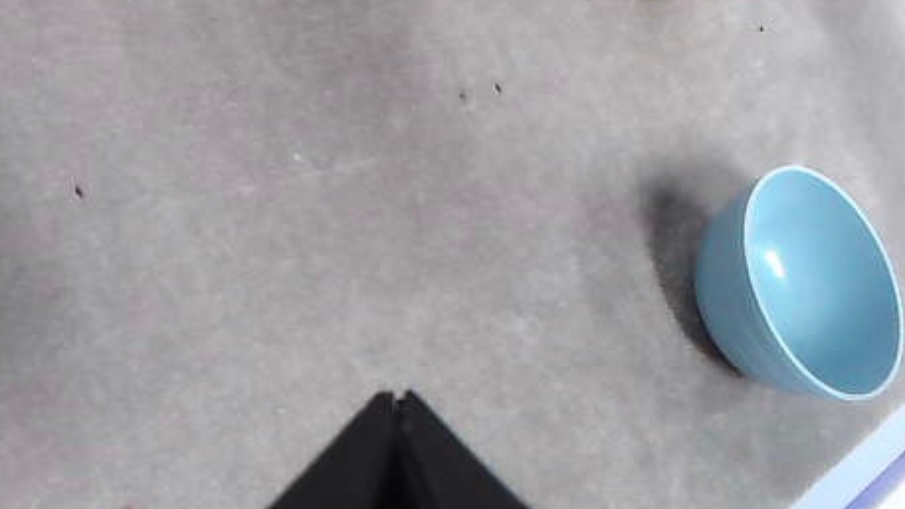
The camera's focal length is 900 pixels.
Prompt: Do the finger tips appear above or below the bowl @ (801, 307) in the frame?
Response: below

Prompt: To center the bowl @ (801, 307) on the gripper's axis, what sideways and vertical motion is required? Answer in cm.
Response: right: 22.4, then down: 13.9

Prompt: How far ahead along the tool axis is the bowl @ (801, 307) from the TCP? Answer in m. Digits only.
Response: 0.352

